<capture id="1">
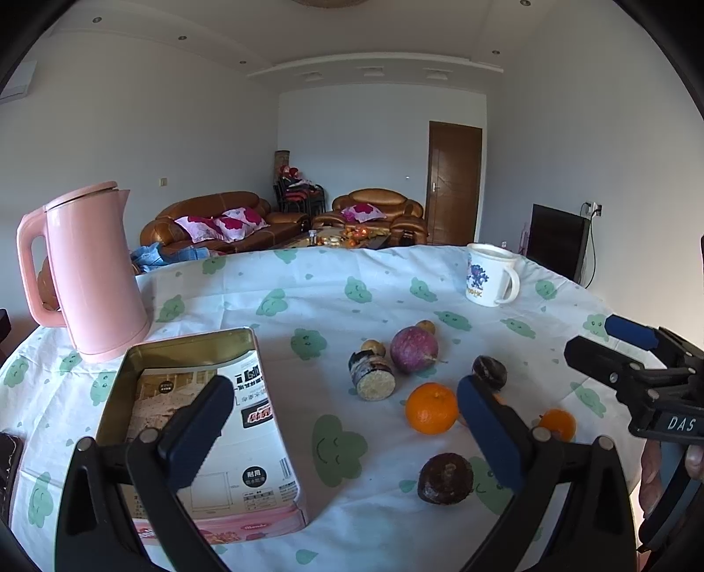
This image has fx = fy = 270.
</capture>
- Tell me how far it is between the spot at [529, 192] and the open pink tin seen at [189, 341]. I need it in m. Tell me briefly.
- Somewhere around 2.98 m.
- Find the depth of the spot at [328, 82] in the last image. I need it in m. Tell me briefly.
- It's roughly 3.41 m from the lens.
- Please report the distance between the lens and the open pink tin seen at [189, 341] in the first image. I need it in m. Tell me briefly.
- I'd say 0.25 m.
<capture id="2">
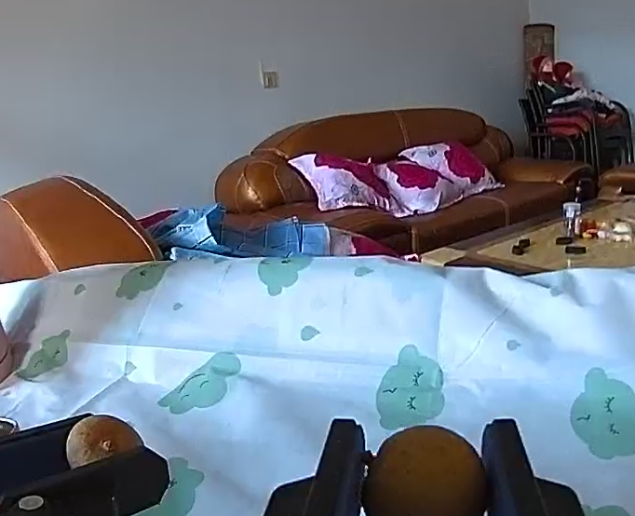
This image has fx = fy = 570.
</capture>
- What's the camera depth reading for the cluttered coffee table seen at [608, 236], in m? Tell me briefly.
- Somewhere near 1.71 m.
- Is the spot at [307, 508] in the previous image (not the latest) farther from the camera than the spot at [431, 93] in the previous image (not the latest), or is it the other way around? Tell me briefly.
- I'd go with the spot at [431, 93] in the previous image (not the latest).
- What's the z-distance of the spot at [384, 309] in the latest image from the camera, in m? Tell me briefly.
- 0.39 m, roughly.
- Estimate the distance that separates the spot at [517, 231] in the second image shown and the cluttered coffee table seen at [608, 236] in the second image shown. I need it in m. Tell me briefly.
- Roughly 0.84 m in a straight line.
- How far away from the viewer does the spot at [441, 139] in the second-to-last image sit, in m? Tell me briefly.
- Close to 3.51 m.
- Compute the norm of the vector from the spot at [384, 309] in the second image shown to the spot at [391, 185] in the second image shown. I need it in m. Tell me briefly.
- About 2.37 m, straight-line.
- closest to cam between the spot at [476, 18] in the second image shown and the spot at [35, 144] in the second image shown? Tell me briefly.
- Closer: the spot at [35, 144] in the second image shown
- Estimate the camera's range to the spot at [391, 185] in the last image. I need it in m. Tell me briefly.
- It's about 2.70 m away.
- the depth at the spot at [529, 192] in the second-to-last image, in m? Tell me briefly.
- About 2.08 m from the camera.
